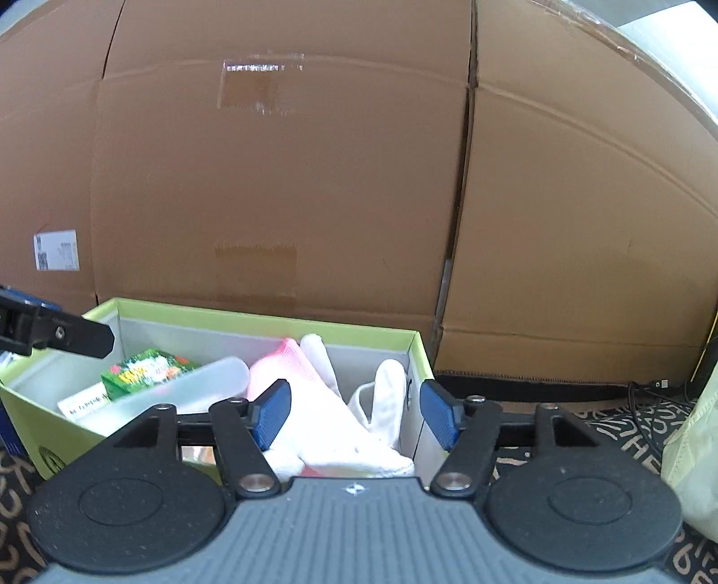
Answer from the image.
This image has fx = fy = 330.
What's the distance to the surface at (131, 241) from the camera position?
0.248 metres from the camera.
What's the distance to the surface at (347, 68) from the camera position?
0.217 metres from the camera.
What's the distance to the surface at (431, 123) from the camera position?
0.237 metres from the camera.
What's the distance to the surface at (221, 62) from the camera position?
0.204 metres from the camera.
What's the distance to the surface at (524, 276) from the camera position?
0.282 metres from the camera.
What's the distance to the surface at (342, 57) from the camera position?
0.213 metres from the camera.
